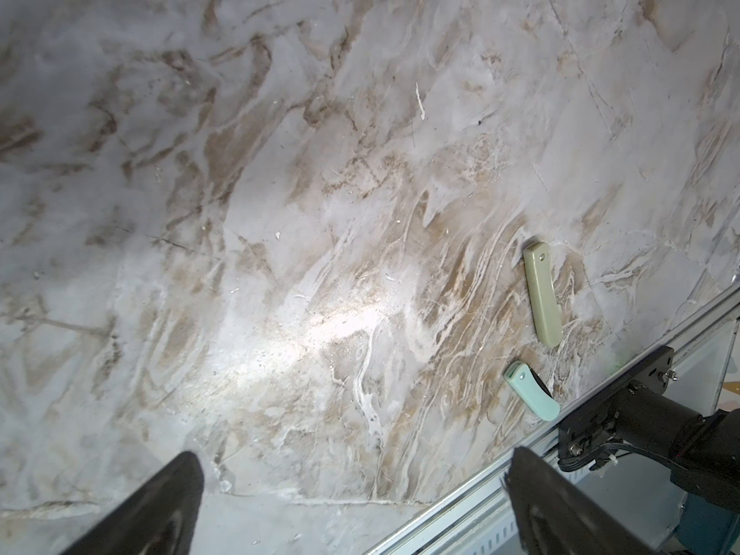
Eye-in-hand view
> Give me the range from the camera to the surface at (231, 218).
15 centimeters
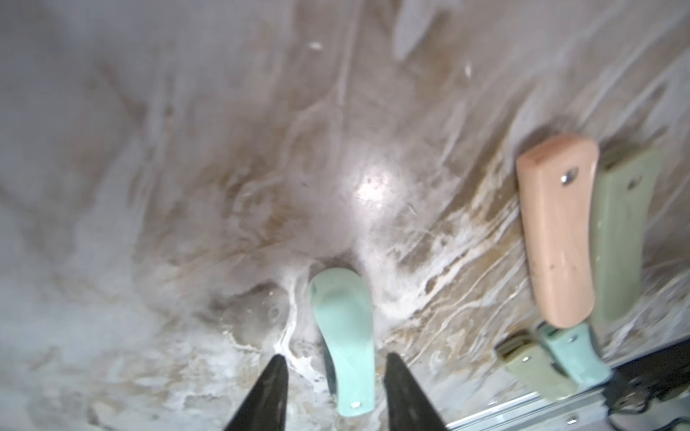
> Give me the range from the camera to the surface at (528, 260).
11 centimeters
